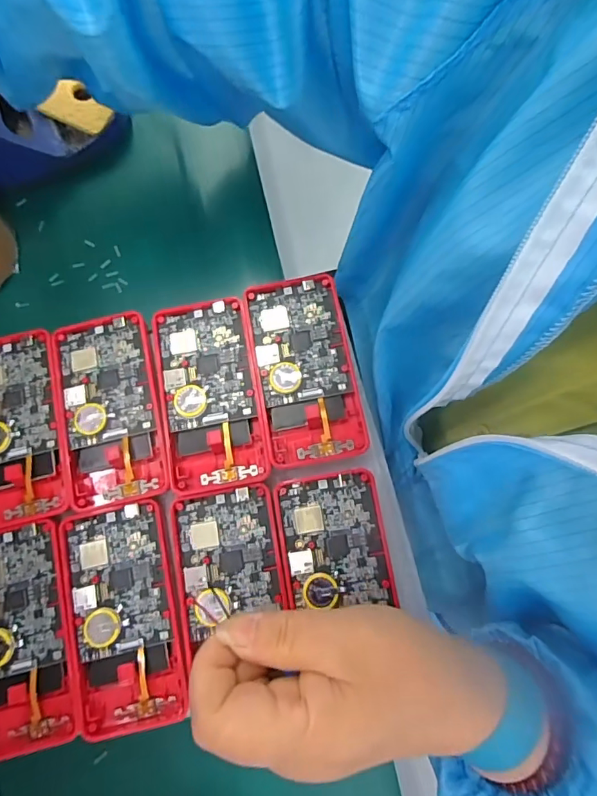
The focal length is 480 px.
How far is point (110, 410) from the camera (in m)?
0.302
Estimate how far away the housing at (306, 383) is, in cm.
30.7
